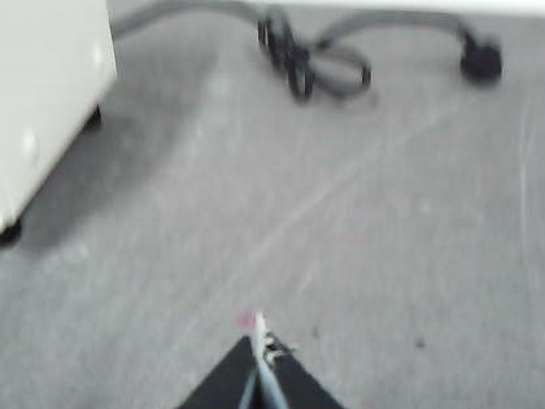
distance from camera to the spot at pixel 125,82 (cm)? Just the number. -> 52.1
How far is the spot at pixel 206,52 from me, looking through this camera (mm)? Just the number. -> 575
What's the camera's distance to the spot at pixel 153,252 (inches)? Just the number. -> 13.4
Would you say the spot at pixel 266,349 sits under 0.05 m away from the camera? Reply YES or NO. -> NO.
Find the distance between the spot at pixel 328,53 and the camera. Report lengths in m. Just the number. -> 0.541
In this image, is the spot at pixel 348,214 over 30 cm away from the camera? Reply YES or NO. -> YES.
